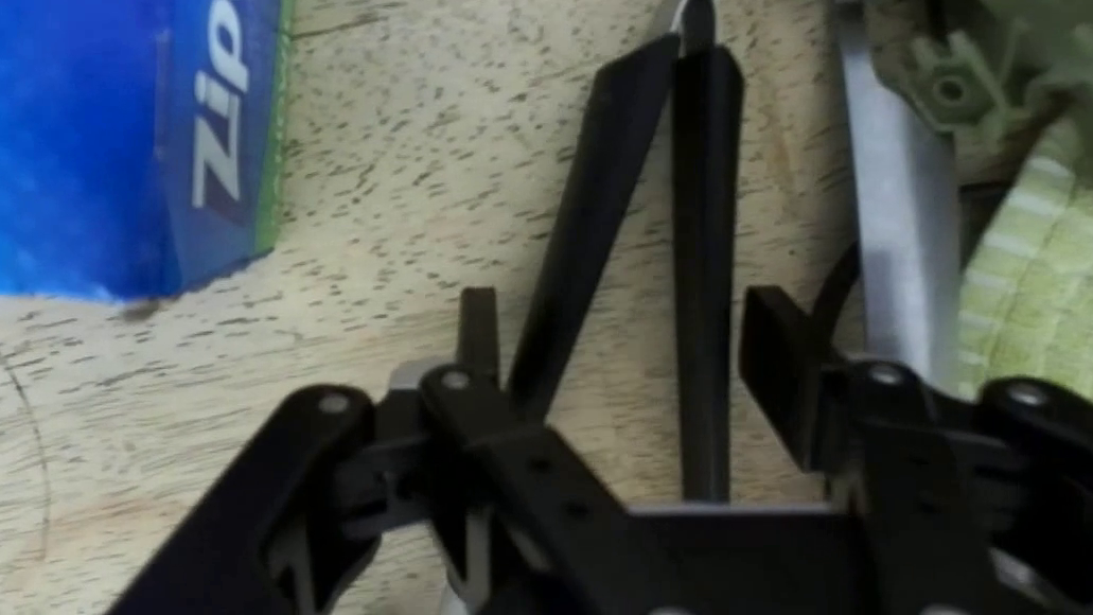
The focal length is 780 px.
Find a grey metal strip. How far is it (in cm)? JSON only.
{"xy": [904, 224], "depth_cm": 16.7}
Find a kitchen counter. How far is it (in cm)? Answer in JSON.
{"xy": [390, 169], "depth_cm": 17.0}
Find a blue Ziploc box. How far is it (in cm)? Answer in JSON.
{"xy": [41, 85], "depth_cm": 9.0}
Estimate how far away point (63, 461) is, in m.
0.170
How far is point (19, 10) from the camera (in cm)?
8.9
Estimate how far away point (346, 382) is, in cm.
17.3
